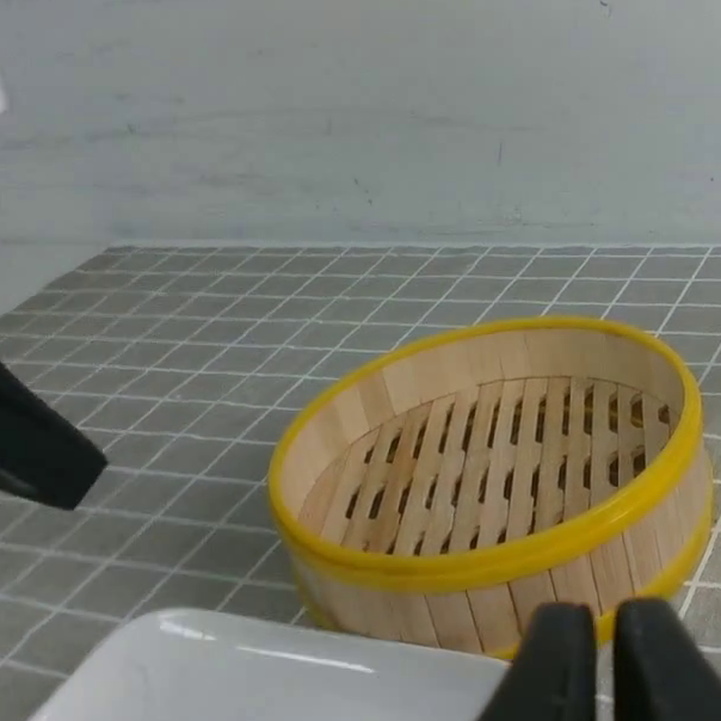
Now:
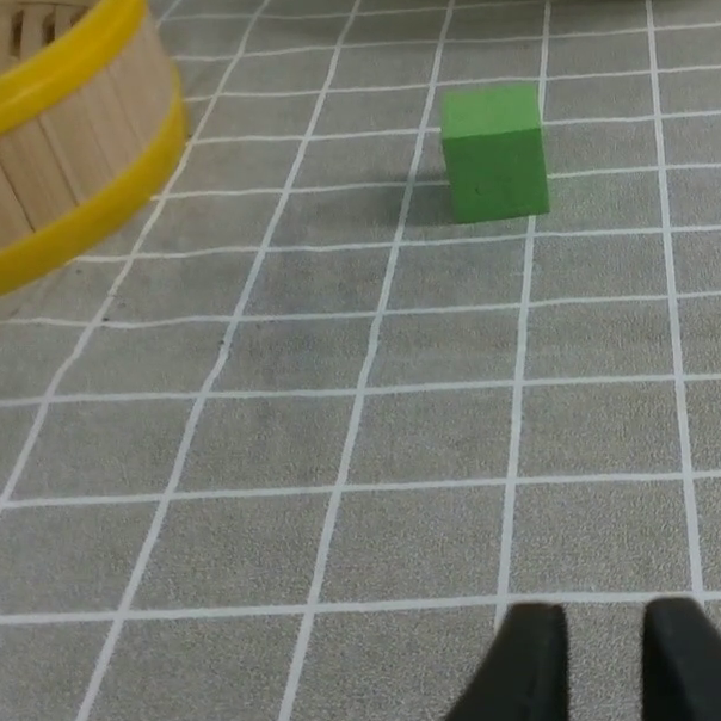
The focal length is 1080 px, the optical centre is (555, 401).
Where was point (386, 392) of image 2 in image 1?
out of view
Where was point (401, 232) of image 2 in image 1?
out of view
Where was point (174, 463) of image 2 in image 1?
out of view
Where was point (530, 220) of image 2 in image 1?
out of view
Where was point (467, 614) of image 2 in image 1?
out of view
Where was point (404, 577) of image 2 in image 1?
out of view
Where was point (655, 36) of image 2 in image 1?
out of view
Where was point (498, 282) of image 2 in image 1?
out of view
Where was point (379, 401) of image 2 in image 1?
out of view
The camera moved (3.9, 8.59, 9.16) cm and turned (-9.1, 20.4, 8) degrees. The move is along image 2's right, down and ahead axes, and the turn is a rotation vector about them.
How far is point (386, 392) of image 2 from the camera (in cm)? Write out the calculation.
Same point in image 1: out of view, so can't triangulate
Depth by eye ≈ 32.6 cm
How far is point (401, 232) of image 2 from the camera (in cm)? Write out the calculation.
Same point in image 1: out of view, so can't triangulate
Depth by eye ≈ 38.9 cm
